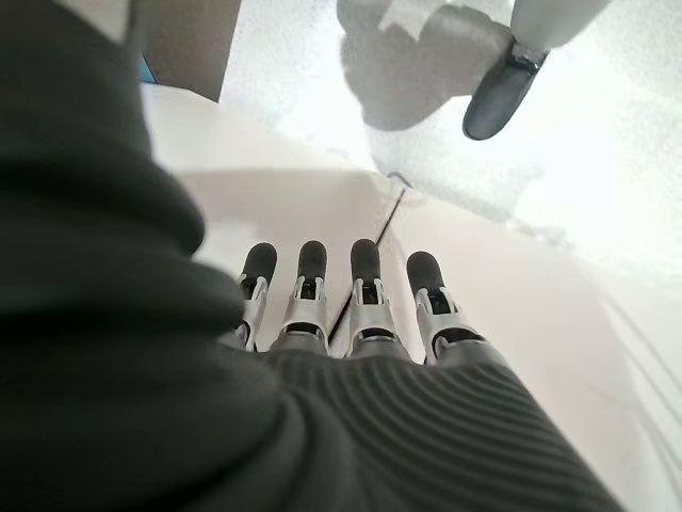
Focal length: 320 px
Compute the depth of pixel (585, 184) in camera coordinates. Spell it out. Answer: eighteen inches
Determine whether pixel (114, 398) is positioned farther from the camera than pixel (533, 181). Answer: no
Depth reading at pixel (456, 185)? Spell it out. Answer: twenty-one inches
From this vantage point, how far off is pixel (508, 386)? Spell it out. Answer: three inches
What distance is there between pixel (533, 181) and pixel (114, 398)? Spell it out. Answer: twenty-three inches
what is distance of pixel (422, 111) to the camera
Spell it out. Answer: nineteen inches
